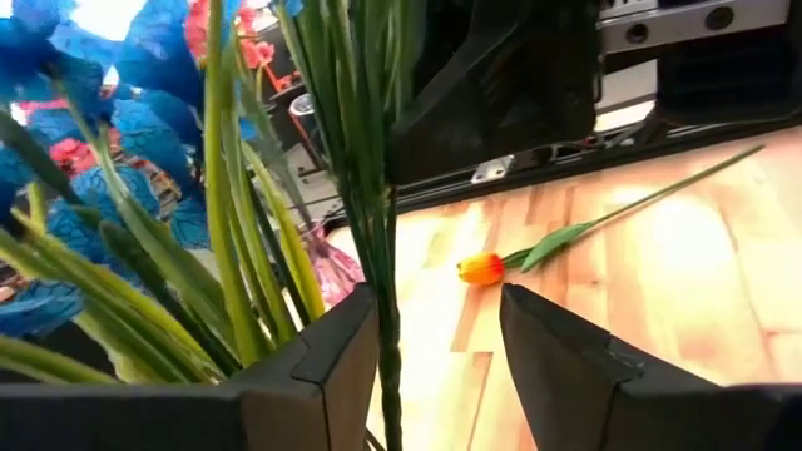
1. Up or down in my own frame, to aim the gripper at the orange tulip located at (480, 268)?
Down.
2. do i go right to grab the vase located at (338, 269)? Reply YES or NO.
NO.
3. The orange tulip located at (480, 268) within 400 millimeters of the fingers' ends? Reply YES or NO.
YES.
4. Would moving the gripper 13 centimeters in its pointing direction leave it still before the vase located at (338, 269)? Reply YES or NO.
YES.
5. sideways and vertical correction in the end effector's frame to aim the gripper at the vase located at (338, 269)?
87 millimeters to the left; 149 millimeters down.
